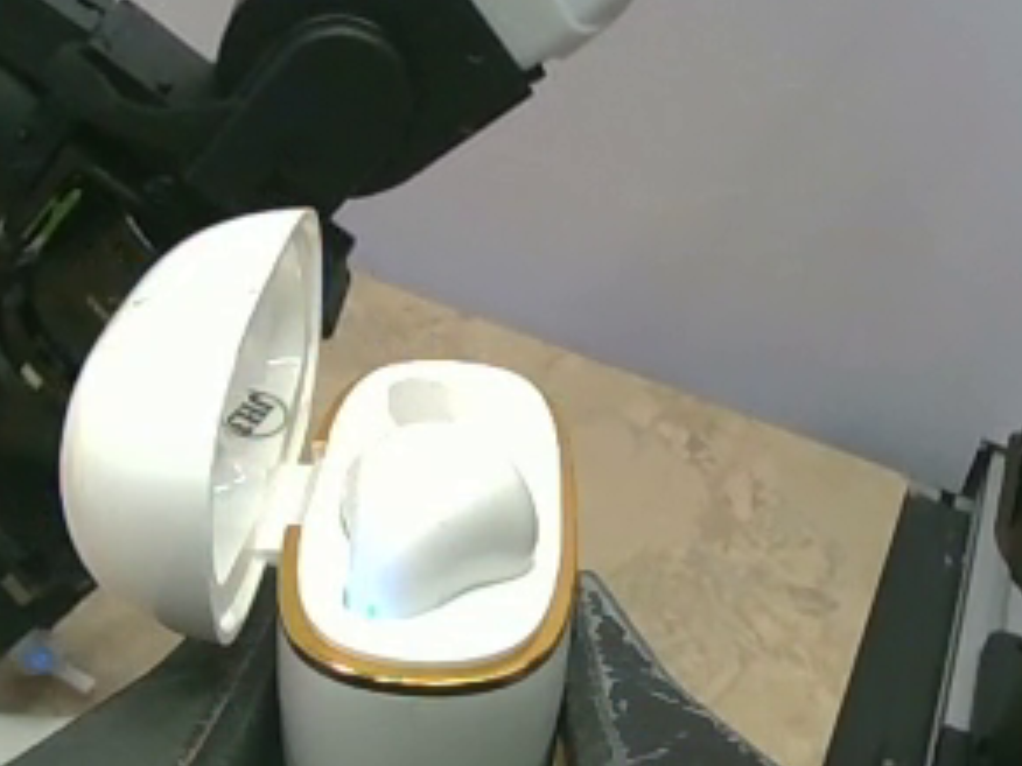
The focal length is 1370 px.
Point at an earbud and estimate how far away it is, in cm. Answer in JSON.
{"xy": [442, 522], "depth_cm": 10.0}
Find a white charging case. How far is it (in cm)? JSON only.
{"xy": [194, 470], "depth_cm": 9.5}
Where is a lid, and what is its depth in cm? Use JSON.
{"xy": [194, 393], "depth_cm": 9.8}
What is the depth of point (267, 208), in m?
0.322
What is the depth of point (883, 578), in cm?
63.7
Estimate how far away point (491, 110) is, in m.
0.324
